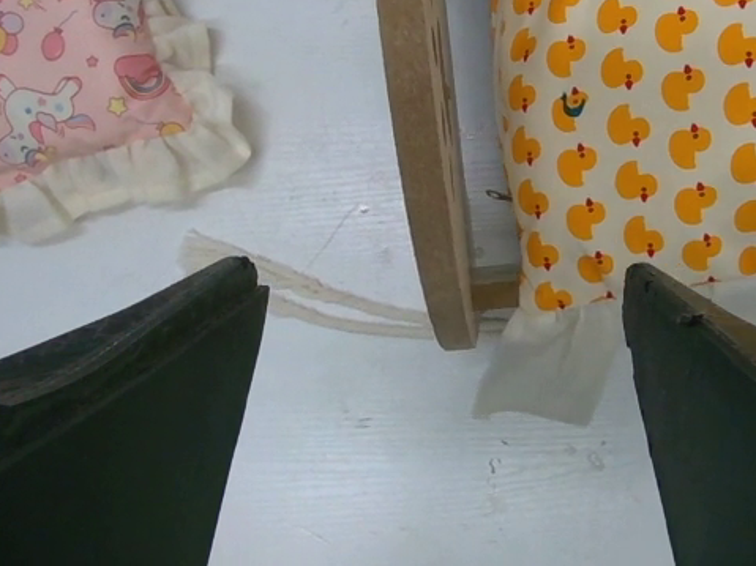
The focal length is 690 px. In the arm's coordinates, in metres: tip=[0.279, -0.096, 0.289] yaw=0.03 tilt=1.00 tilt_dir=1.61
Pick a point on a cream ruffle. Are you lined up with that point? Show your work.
Cream ruffle: pixel (157, 171)
Going straight down, the gripper lands at: (452, 274)
Gap right in the image ≈ -0.188 m
Gap up in the image ≈ 0.061 m
Image right, in the arm's axes = (cos(yaw), sin(yaw)) = (cos(0.03), sin(0.03)) = (1.000, 0.030)
Image up, in the arm's axes = (-sin(yaw), cos(yaw)) = (-0.030, 1.000)
Move = gap right × image right + gap up × image up = -0.188 × (1.000, 0.030) + 0.061 × (-0.030, 1.000) = (-0.190, 0.055) m
New position = tip + move = (0.279, -0.096) + (-0.190, 0.055) = (0.089, -0.041) m
Length of the move = √((-0.190)² + 0.055²) = 0.198 m
Lined up (within 0.02 m)? 0.198 ≥ 0.02, so no
